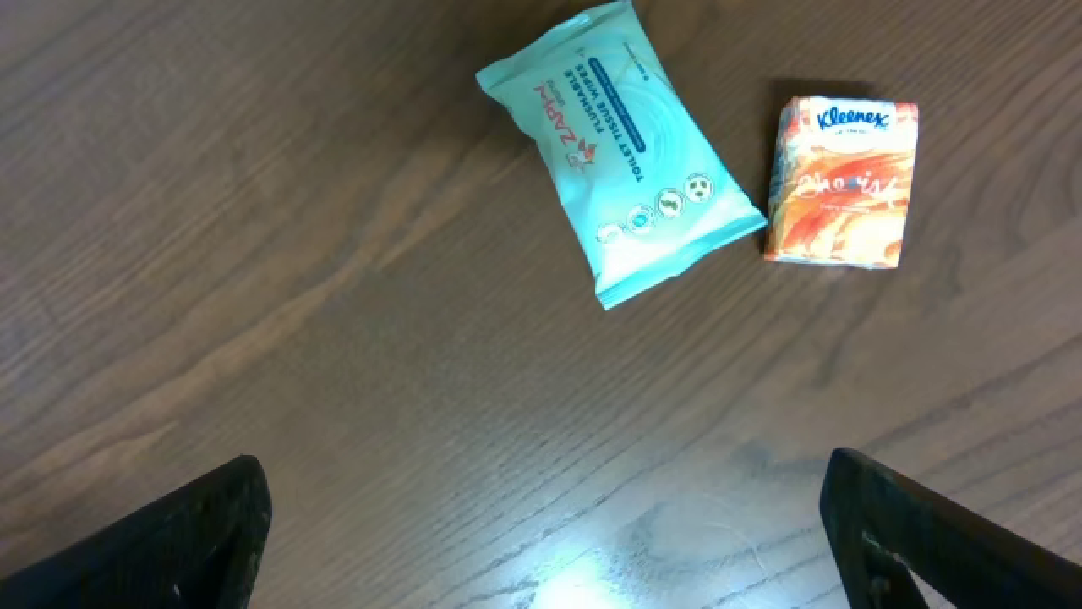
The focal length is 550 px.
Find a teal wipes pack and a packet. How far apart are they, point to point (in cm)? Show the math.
Teal wipes pack: pixel (660, 208), depth: about 25.1 cm
Packet: pixel (847, 137), depth: about 23.9 cm
Gap in the image plane: about 8.5 cm
Depth gap = 25.1 - 23.9 = 1.2 cm
Distance = sqrt(gap in the image plane^2 + depth gap^2) = sqrt(8.5^2 + 1.2^2) = 8.6 cm
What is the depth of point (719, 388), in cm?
27.1
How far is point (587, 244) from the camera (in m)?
0.259
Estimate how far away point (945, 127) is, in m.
0.264
